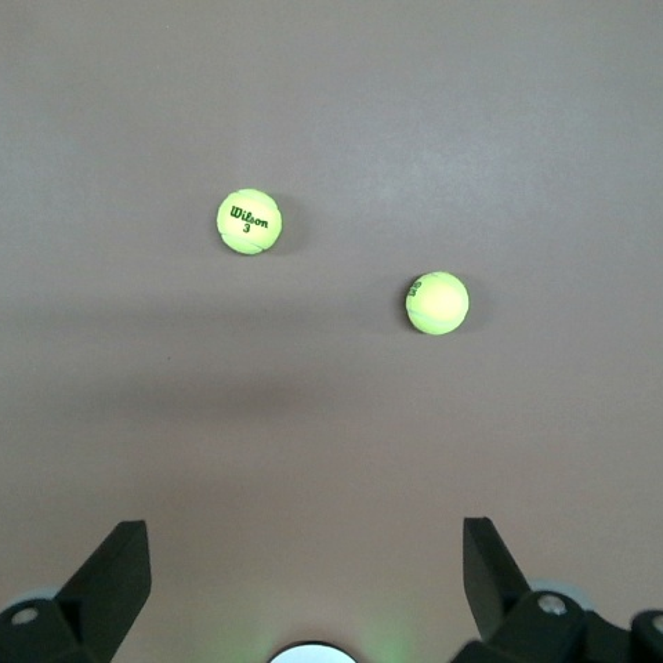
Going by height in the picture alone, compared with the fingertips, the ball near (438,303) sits higher.
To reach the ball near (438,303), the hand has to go right.
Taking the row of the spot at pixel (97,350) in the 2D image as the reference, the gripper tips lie below it.
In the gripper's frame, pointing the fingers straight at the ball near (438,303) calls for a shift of 4.6in to the right and 1.8in up.
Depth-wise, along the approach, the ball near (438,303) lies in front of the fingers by 16.1in.
